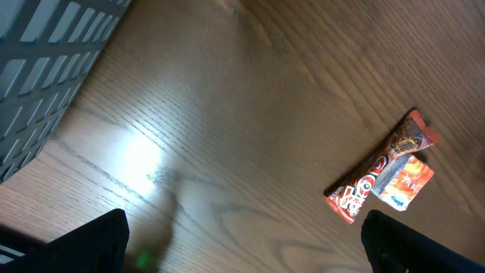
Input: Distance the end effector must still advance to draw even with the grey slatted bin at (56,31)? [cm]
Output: 9.2 centimetres
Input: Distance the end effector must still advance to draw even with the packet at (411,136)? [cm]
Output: 22.0 centimetres
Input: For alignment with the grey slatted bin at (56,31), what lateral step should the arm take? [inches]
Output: left by 4.5 inches
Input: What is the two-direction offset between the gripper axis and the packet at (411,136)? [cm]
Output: right by 22.2 centimetres, down by 7.0 centimetres
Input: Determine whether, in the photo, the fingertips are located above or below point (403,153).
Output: below
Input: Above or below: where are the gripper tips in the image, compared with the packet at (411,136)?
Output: below
